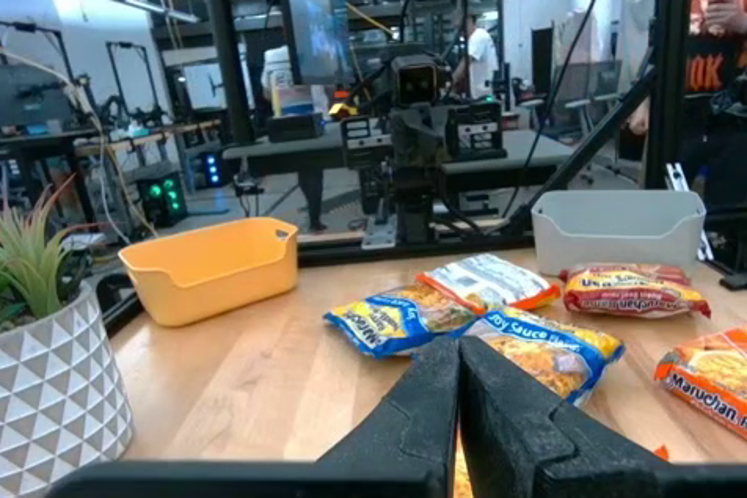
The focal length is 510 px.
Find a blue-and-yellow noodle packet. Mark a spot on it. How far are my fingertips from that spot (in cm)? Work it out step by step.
Where the fingertips would meet: at (460, 367), depth ≈ 11.0 cm
Blue-and-yellow noodle packet: at (389, 322), depth ≈ 47.9 cm
Forward = object depth − fingertip depth = 47.9 − 11.0 = 36.9 cm
Right of the fingertips ≈ -3.2 cm
Down from the fingertips ≈ 2.3 cm
Distance = √(forward² + right² + down²) = √(36.9² + (-3.2)² + 2.3²) = 37.1 cm
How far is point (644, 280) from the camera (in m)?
0.511
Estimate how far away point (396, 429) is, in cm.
6.7
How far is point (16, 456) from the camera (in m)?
0.312
